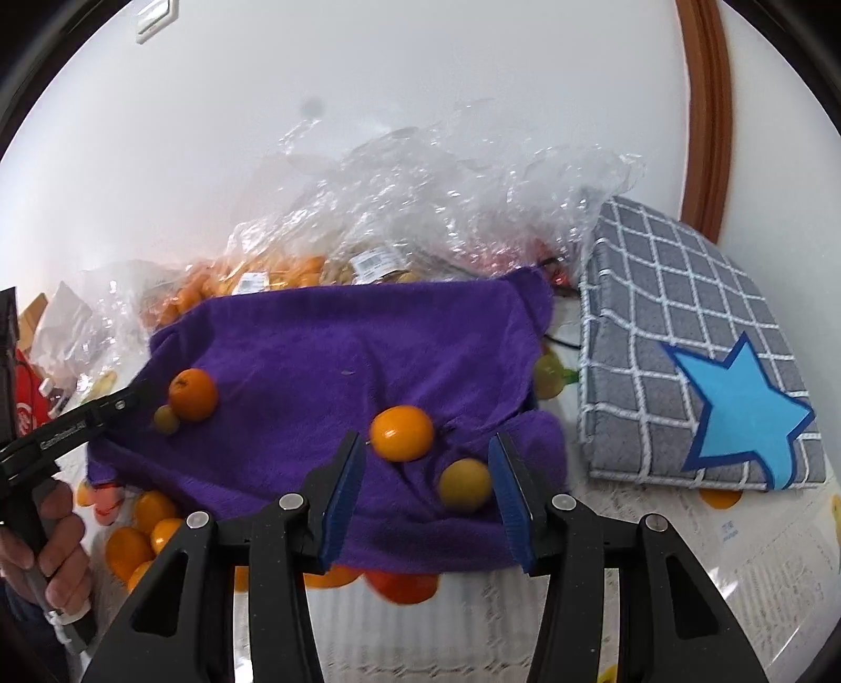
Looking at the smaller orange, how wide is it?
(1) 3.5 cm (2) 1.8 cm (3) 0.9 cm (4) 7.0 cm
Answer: 1
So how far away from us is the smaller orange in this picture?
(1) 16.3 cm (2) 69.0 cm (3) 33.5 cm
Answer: 1
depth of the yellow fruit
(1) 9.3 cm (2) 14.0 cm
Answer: 2
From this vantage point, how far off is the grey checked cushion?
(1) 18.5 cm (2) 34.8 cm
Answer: 1
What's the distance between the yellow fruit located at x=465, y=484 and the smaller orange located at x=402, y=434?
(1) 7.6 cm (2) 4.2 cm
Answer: 2
